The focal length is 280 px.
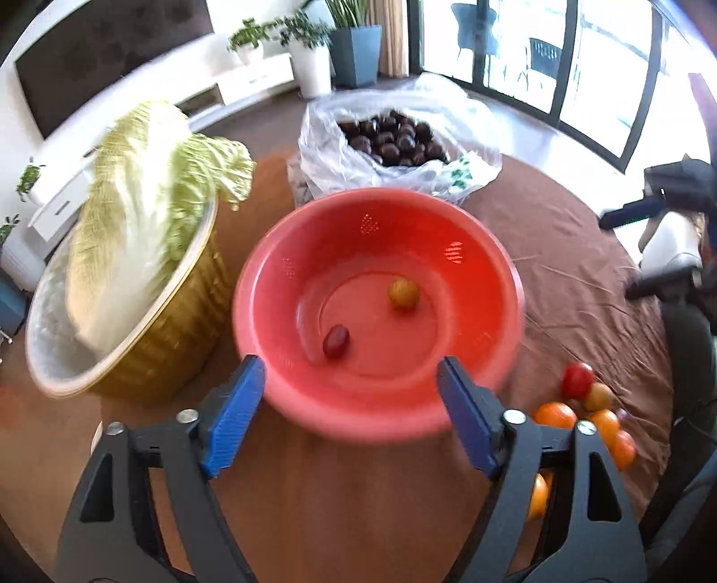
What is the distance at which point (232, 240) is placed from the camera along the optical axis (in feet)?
0.966

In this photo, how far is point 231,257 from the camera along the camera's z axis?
11.01 inches

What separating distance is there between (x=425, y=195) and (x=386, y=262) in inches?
2.73

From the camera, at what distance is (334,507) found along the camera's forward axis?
14.6cm

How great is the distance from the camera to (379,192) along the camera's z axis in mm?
227

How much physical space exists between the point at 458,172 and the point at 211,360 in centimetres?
28.7

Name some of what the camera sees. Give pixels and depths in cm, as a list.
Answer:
- gold foil pan (170, 332): 15.7 cm
- small dark red fruit (336, 341): 20.1 cm
- brown cloth (583, 292): 21.7 cm
- yellow fruit (403, 293): 21.6 cm
- red bowl (287, 269): 21.6 cm
- napa cabbage (135, 215): 14.0 cm

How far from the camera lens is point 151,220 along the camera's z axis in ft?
0.488

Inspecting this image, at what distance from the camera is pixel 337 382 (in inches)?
7.51

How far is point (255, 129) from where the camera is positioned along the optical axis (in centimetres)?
149.2

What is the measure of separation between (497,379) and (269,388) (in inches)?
5.04

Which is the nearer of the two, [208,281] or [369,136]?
[208,281]

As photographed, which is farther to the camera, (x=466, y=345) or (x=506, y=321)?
(x=466, y=345)

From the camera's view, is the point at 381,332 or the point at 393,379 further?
the point at 381,332

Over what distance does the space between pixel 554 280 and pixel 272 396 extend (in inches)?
10.85

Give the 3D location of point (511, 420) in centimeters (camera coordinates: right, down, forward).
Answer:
(4.8, 3.9, 6.5)

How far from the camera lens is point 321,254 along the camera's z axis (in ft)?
0.776

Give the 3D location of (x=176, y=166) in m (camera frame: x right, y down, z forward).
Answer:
(-0.124, -0.087, 0.155)
